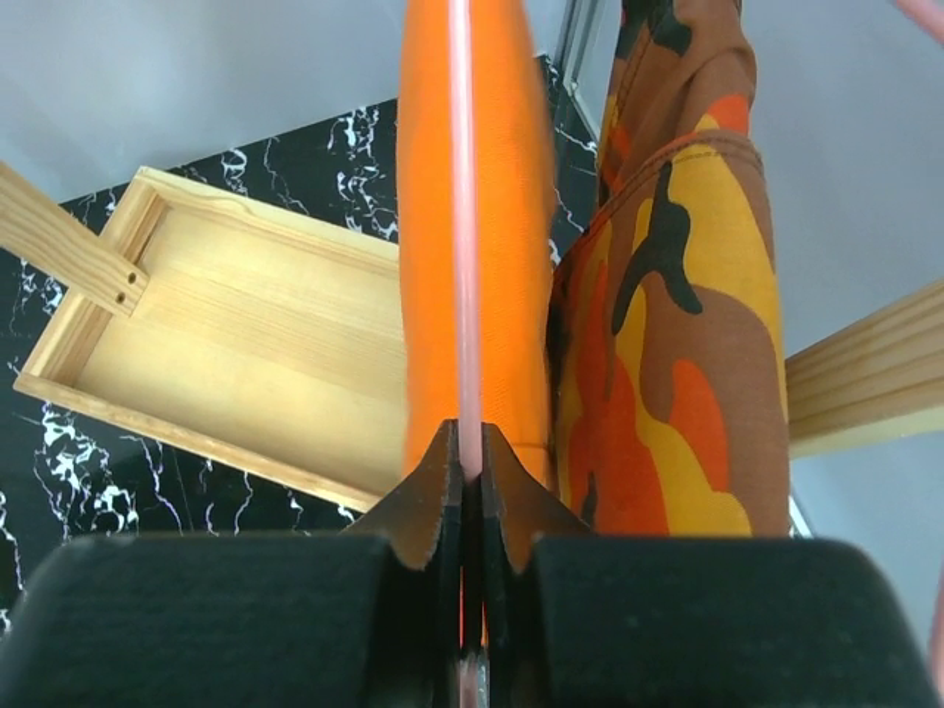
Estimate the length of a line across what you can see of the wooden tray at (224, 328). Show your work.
Real size ≈ 23.7 cm
Edge pixels: (161, 440), (239, 196)
Apparent size = √((239 - 161)² + (440 - 196)²) = 256 px
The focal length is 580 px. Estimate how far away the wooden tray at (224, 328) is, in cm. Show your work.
Distance = focal length × real size / apparent size = 580 × 23.7 / 256 = 53.7 cm
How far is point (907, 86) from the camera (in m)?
0.321
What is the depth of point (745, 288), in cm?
20.3
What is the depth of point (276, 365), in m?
0.553
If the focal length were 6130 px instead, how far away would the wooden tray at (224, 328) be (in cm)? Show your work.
Distance = focal length × real size / apparent size = 6130 × 23.7 / 256 = 567.5 cm
